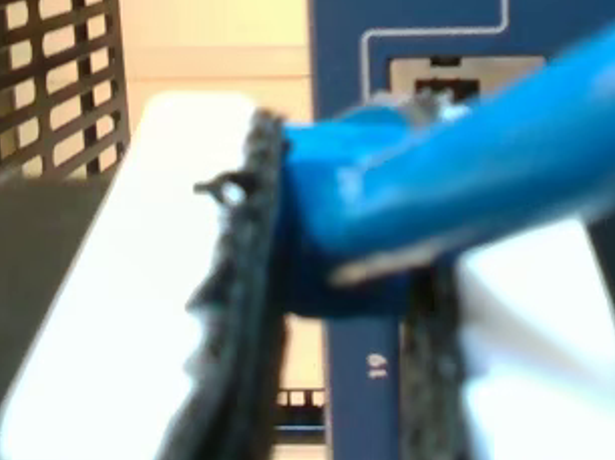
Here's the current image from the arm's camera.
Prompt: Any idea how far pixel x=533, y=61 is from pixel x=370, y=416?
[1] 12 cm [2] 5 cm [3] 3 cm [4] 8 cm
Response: [2] 5 cm

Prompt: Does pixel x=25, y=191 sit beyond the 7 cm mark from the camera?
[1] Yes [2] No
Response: [1] Yes

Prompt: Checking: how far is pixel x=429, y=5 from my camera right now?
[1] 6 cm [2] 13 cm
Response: [2] 13 cm

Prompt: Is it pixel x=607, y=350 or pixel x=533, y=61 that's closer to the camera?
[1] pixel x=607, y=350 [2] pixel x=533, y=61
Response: [1] pixel x=607, y=350

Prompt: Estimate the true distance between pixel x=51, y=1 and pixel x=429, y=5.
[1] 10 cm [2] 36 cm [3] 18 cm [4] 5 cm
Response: [2] 36 cm

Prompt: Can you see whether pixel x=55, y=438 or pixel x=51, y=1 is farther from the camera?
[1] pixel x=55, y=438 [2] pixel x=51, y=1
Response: [2] pixel x=51, y=1

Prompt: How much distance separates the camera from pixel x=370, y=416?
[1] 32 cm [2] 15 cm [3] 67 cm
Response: [2] 15 cm

